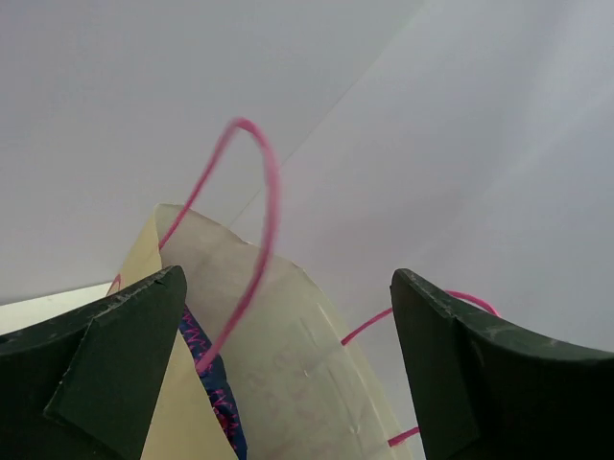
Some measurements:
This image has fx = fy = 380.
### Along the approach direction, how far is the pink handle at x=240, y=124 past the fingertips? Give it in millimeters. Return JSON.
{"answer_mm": 309}

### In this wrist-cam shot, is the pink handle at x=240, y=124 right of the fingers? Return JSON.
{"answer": false}

